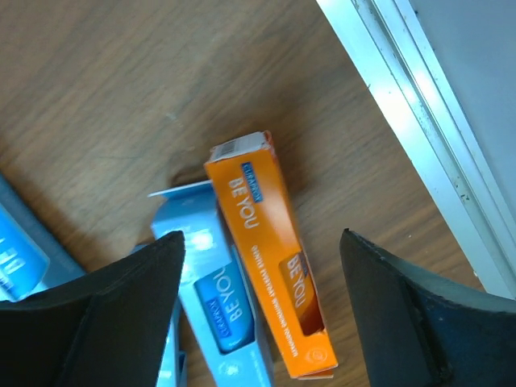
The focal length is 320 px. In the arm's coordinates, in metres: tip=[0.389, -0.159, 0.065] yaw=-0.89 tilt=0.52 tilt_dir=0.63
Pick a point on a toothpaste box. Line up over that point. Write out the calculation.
Toothpaste box: at (36, 265)
Spot straight below the gripper: (260, 221)
Error right in the picture: about -0.133 m
Error up in the picture: about -0.032 m
Picture right, in the arm's axes = (cos(yaw), sin(yaw)) = (cos(-0.89), sin(-0.89)) = (0.629, -0.777)
Picture up, in the arm's axes = (-sin(yaw), cos(yaw)) = (0.777, 0.629)
Move = error right * picture right + error up * picture up = -0.133 * (0.629, -0.777) + (-0.032) * (0.777, 0.629) = (-0.109, 0.083) m
Goal = tip + move = (0.389, -0.159) + (-0.109, 0.083) = (0.280, -0.076) m
Distance to move = sqrt((-0.109)^2 + 0.083^2) = 0.137 m
Already lined up (within 0.02 m)? 0.137 >= 0.02, so no
